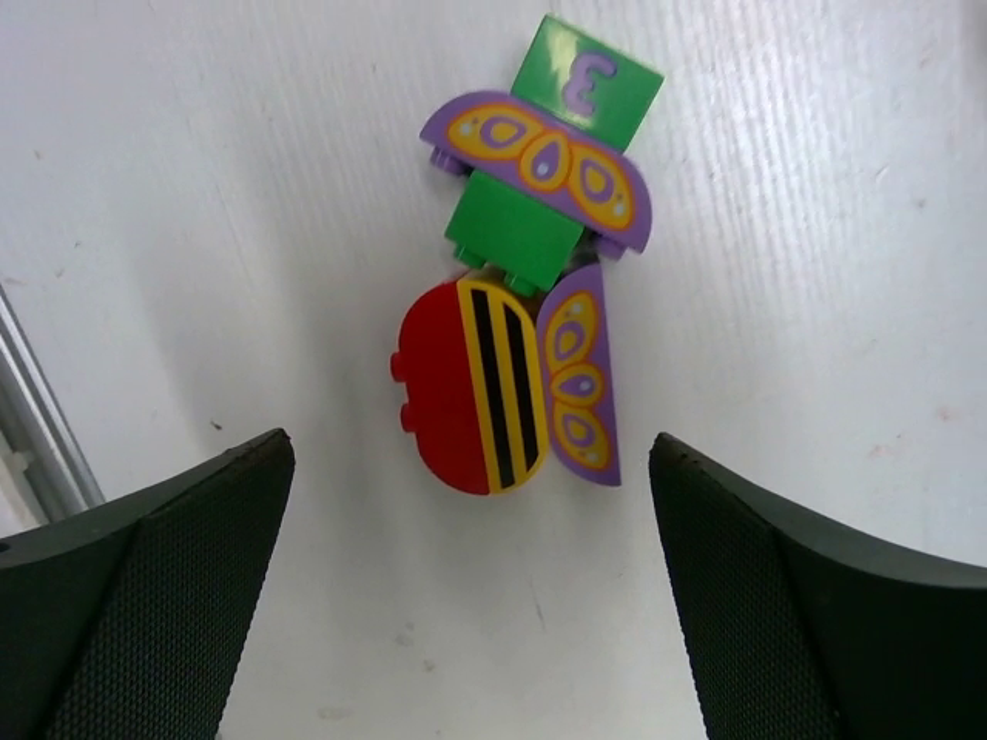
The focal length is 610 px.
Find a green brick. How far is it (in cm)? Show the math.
Position in the image: (622, 96)
Opposite edges: (527, 52), (643, 114)
Size in pixels = sqrt((643 - 527)^2 + (114 - 52)^2) = 132 px
True size: about 3.1 cm
Distance from the camera = focal length * true size / size in pixels = 610 * 3.1 / 132 = 14.3 cm
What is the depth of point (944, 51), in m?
0.16
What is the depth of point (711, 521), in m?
0.11
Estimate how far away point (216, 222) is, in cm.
19.5
